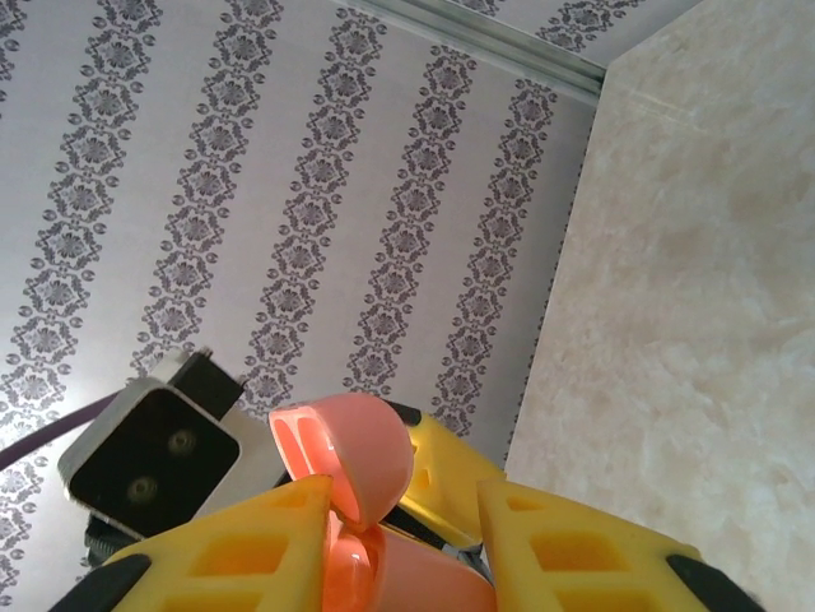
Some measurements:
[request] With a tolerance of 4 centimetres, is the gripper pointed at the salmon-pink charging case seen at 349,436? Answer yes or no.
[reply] Yes.
